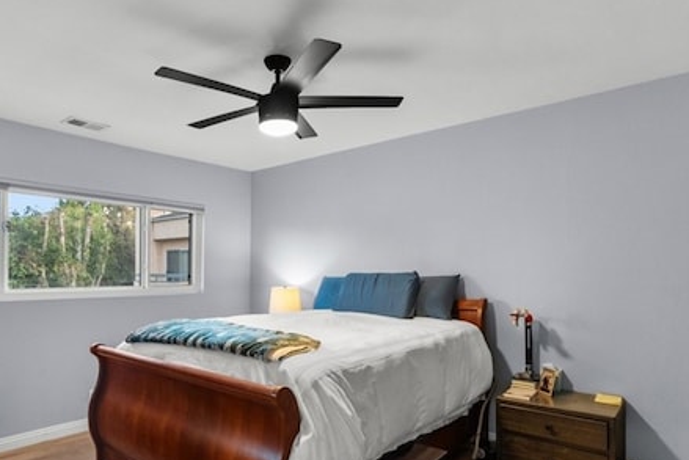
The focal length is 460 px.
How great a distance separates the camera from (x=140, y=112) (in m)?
3.03

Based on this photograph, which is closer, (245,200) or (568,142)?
(568,142)

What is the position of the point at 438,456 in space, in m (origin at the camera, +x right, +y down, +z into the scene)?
(0.42, 1.03, 2.08)

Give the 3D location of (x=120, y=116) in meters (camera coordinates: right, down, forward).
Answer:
(-1.58, -0.79, 3.10)

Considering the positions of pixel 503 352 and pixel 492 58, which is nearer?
pixel 492 58

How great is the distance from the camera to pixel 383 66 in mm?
2558

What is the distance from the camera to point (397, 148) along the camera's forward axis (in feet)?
12.9

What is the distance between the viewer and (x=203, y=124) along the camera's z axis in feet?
8.12

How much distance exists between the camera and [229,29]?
209 cm

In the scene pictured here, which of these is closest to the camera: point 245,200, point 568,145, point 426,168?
point 568,145

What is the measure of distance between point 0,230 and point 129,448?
1.98m

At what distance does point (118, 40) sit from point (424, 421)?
7.89ft

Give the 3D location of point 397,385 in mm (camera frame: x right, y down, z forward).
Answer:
(243, 736, 2149)

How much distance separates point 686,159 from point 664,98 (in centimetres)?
38

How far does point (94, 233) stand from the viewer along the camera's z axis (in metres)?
3.60

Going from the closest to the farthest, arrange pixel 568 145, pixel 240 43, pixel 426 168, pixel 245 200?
pixel 240 43 < pixel 568 145 < pixel 426 168 < pixel 245 200

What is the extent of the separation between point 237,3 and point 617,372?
9.54 ft

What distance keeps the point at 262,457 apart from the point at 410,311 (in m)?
1.88

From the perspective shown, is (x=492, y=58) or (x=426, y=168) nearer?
(x=492, y=58)

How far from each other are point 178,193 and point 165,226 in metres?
0.33

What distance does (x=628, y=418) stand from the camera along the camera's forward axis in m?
2.85

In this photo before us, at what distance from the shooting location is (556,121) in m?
3.24

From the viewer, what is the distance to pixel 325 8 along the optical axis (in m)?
1.97
